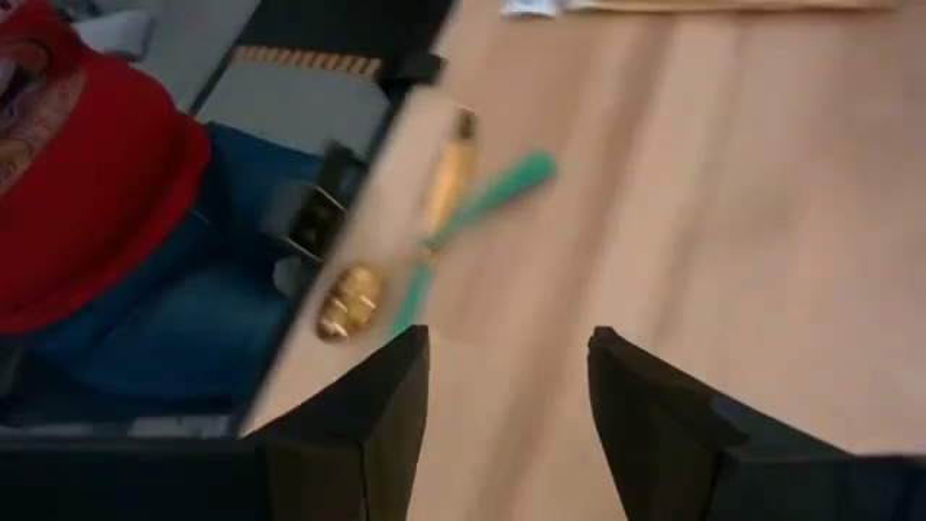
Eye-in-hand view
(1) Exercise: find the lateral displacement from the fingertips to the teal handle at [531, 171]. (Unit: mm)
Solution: right by 33 mm
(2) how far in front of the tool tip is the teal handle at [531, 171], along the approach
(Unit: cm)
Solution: 21.5 cm
